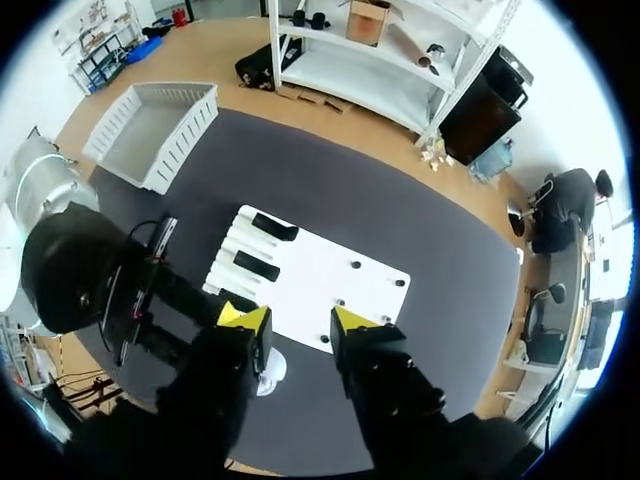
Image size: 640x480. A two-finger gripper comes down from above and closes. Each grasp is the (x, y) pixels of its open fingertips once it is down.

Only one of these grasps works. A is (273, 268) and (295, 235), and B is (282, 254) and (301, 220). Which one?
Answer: B

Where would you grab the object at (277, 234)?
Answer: [[269, 242], [281, 217]]

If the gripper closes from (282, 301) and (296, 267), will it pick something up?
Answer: No

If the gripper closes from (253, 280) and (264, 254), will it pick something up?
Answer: Yes

